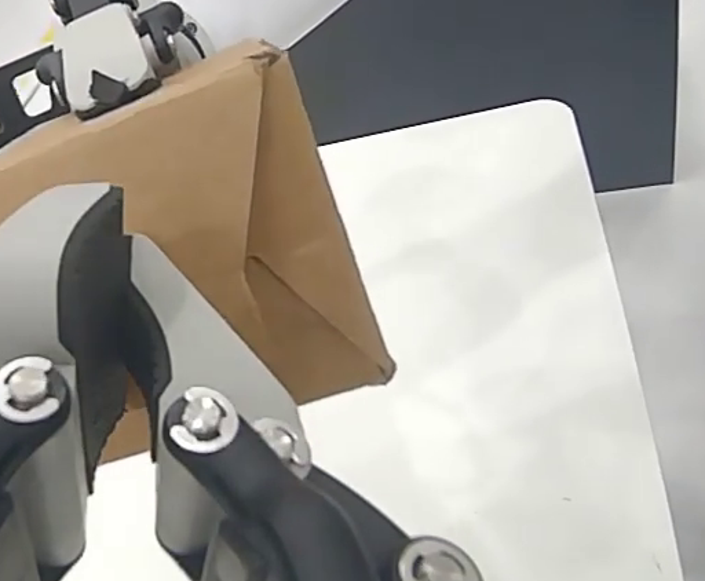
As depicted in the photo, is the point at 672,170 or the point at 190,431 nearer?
the point at 190,431

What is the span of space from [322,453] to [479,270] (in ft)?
0.666

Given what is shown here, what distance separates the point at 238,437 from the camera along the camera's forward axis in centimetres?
8.3

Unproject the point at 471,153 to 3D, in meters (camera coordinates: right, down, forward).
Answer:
(0.110, -0.132, 0.691)

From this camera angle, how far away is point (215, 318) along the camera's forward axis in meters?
0.109

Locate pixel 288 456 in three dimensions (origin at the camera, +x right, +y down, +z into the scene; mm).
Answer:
(-8, 21, 88)

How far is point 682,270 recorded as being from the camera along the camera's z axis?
140.3 centimetres

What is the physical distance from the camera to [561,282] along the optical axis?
1.917 ft

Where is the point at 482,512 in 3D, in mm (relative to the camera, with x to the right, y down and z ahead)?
(82, 146, 490)

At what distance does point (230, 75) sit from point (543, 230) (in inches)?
20.14

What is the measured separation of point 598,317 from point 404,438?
16.7cm

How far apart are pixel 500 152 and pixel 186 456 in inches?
25.21

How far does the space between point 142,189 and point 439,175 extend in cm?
56.8

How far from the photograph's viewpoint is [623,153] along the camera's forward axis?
1.478 metres

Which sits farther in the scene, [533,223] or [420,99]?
[420,99]

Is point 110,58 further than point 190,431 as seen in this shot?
Yes

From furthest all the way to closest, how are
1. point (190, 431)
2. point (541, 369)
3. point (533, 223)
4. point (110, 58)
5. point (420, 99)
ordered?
point (420, 99) > point (533, 223) > point (541, 369) > point (110, 58) > point (190, 431)

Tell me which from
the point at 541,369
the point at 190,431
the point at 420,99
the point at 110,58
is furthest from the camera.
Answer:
the point at 420,99

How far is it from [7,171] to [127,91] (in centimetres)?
3.3

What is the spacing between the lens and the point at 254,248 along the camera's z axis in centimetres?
15.4

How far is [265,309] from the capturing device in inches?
6.16

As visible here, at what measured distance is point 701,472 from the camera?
118.3cm

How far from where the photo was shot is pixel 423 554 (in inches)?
3.11
